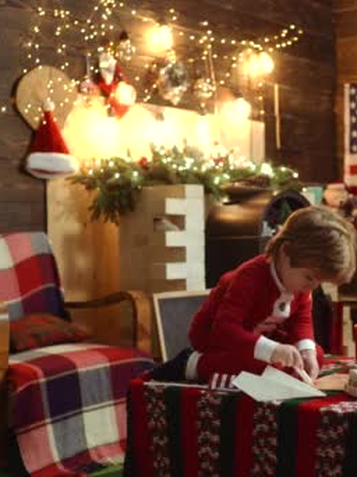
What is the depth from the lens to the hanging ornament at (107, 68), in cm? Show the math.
Edges: (108, 52), (105, 83)
Real span across the line of sight: about 16.5 cm
Span in the image = sqrt((108 - 105)^2 + (83 - 52)^2) = 31 px
Focal length: about 880 px
Depth = focal length * real span / span in the image = 880 * 16.5 / 31 = 468.4 cm
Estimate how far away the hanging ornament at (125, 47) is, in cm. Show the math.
Edges: (125, 30), (125, 61)
Real span across the line of sight: about 17.1 cm
Span in the image = 61 - 30 = 31 px
Depth = focal length * real span / span in the image = 880 * 17.1 / 31 = 485.4 cm
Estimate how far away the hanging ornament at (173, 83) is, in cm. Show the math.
Edges: (174, 60), (174, 105)
Real span across the line of sight: about 26.6 cm
Span in the image = 105 - 60 = 45 px
Depth = focal length * real span / span in the image = 880 * 26.6 / 45 = 520.2 cm
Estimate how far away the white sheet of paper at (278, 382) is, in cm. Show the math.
Edges: (231, 381), (325, 394)
Real span across the line of sight: about 23.9 cm
Span in the image = sqrt((325 - 231)^2 + (394 - 381)^2) = 95 px
Depth = focal length * real span / span in the image = 880 * 23.9 / 95 = 221.4 cm
